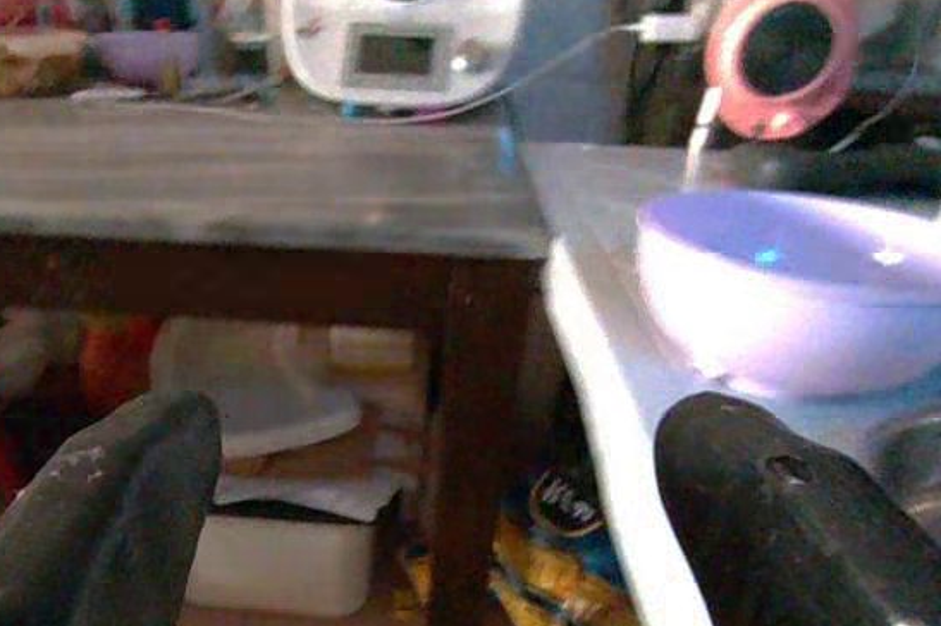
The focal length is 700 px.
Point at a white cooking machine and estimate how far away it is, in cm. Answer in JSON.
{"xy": [381, 42], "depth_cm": 77.4}
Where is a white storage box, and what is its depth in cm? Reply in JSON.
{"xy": [258, 563], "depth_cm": 96.5}
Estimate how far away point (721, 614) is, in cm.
8.2
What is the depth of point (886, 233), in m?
0.312
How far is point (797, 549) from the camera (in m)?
0.068
